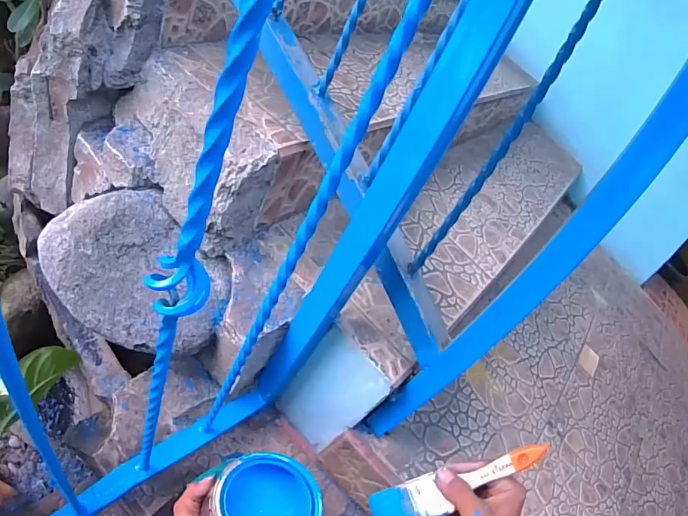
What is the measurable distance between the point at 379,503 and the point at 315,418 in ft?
1.104

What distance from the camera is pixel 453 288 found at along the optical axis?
793mm

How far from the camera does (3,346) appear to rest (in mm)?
188

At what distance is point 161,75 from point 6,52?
0.700 metres

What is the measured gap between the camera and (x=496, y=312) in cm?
49.7

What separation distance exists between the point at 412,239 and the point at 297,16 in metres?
0.512

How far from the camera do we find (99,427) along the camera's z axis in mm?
732

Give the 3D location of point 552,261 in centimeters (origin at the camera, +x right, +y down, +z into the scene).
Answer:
(21.6, 0.5, 44.7)

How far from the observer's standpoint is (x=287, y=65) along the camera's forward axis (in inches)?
21.82

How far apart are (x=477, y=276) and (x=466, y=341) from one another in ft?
1.063

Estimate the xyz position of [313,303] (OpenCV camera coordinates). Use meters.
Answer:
(-0.039, 0.059, 0.599)

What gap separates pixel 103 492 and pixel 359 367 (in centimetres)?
43.1

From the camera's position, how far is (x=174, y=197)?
626 mm

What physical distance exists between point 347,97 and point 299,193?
203mm

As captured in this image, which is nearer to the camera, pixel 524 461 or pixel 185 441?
pixel 524 461

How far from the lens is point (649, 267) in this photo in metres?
1.531

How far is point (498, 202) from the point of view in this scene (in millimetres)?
1089

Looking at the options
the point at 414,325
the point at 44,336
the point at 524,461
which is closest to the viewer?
the point at 524,461

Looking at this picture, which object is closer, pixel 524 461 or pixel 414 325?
pixel 524 461

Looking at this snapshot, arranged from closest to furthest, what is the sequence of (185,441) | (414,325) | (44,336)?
(414,325) → (185,441) → (44,336)

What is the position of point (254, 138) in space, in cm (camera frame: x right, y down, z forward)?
(-11.7, -15.8, 59.0)

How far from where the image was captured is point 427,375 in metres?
0.606

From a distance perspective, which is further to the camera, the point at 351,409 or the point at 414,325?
the point at 351,409
